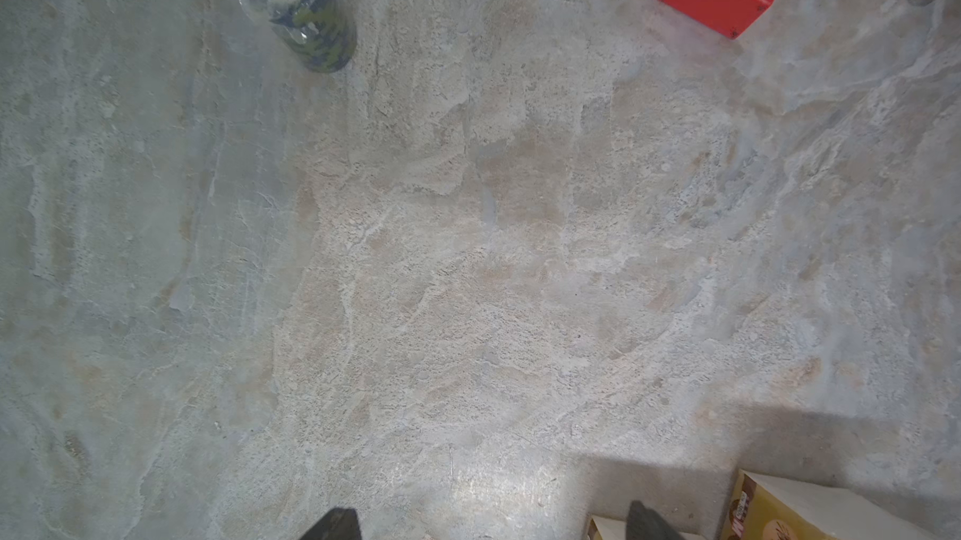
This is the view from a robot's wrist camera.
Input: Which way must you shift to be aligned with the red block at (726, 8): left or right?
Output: Right.
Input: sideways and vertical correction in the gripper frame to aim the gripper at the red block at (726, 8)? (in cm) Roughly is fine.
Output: Right 13 cm; up 14 cm.
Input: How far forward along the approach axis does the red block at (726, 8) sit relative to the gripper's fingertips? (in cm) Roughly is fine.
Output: ~18 cm.
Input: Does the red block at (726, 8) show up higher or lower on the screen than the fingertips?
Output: Higher.
